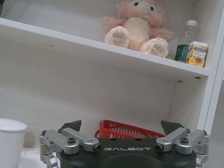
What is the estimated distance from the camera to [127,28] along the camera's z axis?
0.557 metres

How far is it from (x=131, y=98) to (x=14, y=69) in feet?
1.625

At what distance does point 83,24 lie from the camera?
69.9cm

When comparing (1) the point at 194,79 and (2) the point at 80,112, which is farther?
(2) the point at 80,112

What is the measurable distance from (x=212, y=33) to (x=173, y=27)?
0.236 meters

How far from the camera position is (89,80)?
2.251ft

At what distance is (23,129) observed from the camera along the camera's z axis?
0.376m

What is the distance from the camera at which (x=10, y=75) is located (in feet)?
2.269

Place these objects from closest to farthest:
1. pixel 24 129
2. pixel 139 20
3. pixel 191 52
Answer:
1. pixel 24 129
2. pixel 191 52
3. pixel 139 20

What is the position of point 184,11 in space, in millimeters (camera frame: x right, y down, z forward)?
(301, -303, 697)

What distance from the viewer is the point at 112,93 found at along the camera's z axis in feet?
2.237

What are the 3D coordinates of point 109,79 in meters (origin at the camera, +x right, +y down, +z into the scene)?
(-0.010, -0.018, 0.685)

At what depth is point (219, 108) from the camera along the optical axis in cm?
67.2

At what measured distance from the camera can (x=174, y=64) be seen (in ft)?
1.456

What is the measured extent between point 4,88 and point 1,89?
0.048 ft

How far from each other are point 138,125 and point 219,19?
449mm

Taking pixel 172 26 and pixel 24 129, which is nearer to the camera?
pixel 24 129

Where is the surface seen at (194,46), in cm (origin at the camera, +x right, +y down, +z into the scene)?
(23.7, -10.8, 48.0)

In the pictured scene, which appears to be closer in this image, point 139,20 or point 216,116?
point 139,20

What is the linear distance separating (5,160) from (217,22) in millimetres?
624

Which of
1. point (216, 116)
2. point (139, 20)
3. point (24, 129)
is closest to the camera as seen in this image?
point (24, 129)

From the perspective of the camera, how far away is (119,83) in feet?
2.244
